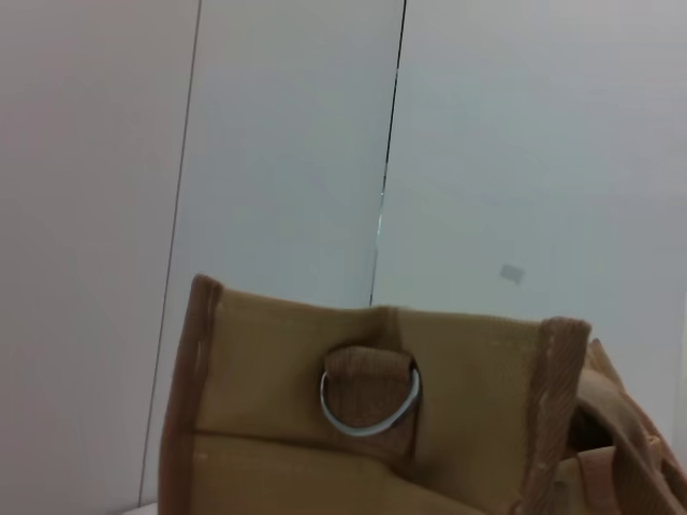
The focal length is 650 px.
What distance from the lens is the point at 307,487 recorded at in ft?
0.78

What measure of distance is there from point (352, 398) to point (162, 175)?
42.3cm

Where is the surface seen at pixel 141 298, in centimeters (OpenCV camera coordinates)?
(-17.5, 3.4, 58.9)

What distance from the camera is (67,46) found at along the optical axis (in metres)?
0.50

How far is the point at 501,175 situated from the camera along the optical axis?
0.92m

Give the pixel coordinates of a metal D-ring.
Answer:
(370,400)

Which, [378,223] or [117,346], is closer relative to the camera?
[117,346]

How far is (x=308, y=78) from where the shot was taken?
0.80 meters

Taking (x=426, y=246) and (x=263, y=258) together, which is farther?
(x=426, y=246)

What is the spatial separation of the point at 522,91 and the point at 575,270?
0.853 ft

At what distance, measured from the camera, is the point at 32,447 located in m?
0.50

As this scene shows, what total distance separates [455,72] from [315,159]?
11.09 inches

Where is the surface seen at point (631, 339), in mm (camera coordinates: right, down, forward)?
(369, 99, 824)

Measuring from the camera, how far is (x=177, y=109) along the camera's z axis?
2.005 feet

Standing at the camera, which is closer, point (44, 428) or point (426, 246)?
point (44, 428)

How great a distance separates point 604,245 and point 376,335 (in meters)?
0.69

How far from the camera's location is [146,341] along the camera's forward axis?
0.60 meters

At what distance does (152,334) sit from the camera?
606 millimetres
